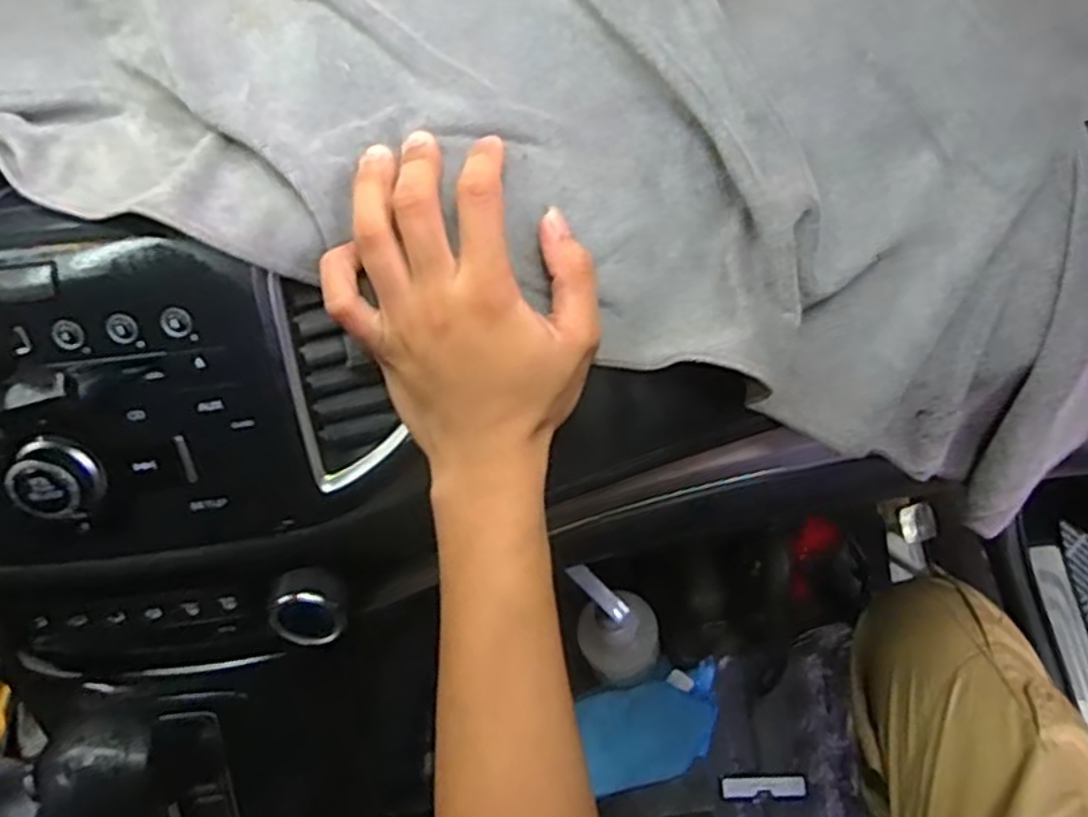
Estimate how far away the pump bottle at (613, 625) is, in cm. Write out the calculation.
Opposite edges: (584, 565), (603, 682)
Actual span: about 11.8 cm
Apparent span = sqrt((603 - 584)^2 + (682 - 565)^2) = 119 px
Focal length: about 780 px
Depth = focal length * actual span / apparent span = 780 * 11.8 / 119 = 77.3 cm
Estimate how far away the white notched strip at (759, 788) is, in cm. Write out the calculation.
Opposite edges: (720, 789), (806, 786)
Actual span: about 10.1 cm
Apparent span = sqrt((806 - 720)^2 + (789 - 786)^2) = 86 px
Depth = focal length * actual span / apparent span = 780 * 10.1 / 86 = 91.6 cm
